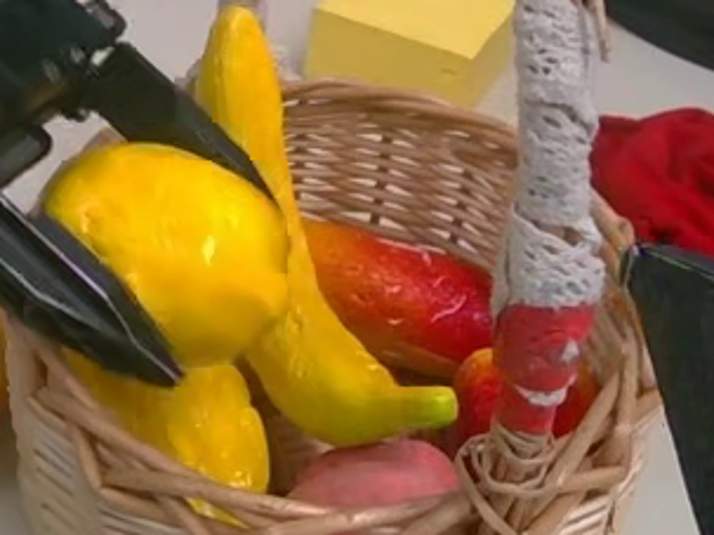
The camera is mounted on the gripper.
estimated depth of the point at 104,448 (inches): 8.5
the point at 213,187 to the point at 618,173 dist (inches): 12.7
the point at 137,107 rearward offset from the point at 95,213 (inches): 1.8
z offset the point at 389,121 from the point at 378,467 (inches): 3.4
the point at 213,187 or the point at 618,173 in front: point at 213,187
